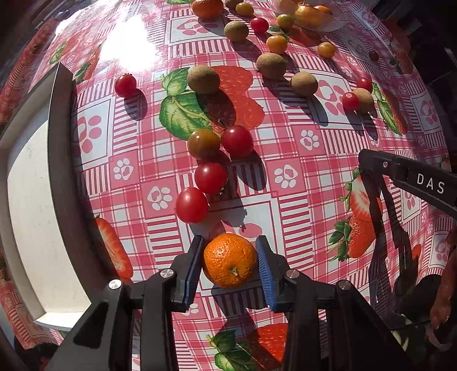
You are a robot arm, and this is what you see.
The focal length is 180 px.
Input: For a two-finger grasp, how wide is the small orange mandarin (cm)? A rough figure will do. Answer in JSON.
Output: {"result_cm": 3}
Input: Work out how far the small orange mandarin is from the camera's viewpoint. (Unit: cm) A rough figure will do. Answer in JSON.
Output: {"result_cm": 10}
